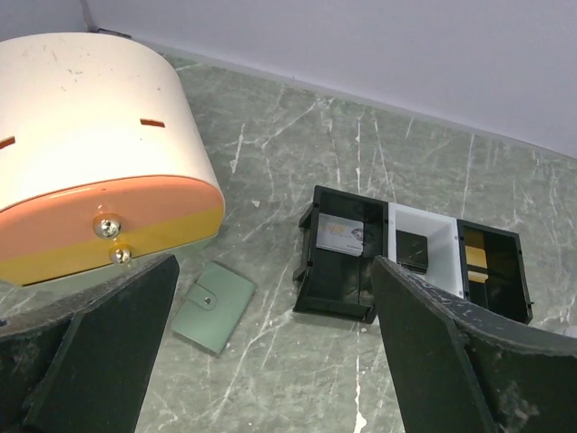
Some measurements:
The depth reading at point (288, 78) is 70.8 centimetres.
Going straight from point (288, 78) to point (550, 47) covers 45.9 centimetres.
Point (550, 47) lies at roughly 60.4 centimetres from the camera.
